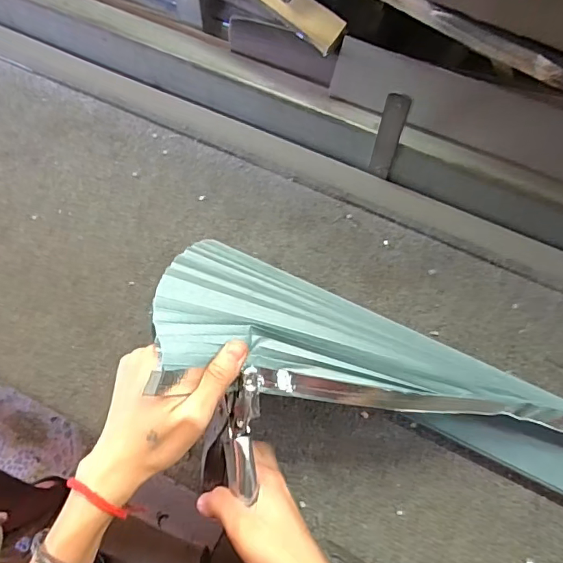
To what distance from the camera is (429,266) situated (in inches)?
21.61

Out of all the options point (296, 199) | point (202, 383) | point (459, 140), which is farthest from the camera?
point (296, 199)

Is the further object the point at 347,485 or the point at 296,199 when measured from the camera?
the point at 296,199

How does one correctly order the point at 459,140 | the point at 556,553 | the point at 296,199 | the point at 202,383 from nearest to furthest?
the point at 202,383, the point at 556,553, the point at 459,140, the point at 296,199

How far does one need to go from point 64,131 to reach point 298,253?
13.63 inches

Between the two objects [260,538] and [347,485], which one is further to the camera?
[347,485]

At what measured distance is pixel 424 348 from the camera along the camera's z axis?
41.2 cm

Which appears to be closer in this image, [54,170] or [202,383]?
[202,383]

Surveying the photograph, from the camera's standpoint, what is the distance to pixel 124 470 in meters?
0.29

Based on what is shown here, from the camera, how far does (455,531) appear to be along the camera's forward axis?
42.7cm

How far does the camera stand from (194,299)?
33.5 cm

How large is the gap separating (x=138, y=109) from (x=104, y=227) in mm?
189

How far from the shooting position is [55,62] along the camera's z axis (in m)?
0.68

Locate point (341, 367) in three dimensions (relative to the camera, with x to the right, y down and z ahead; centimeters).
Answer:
(4.4, 6.2, 35.1)

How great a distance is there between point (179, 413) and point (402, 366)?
0.548ft

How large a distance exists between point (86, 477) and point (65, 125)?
0.49m

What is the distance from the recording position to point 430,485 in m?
0.44

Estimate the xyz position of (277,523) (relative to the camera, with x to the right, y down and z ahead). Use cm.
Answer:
(-0.3, 16.6, 33.1)

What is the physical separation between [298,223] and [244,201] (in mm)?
72

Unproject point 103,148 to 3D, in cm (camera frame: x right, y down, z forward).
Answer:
(-22.5, -16.8, 61.1)

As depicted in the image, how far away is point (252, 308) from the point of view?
360 millimetres

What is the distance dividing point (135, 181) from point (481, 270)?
425 millimetres

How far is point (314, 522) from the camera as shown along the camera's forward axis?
42.6cm
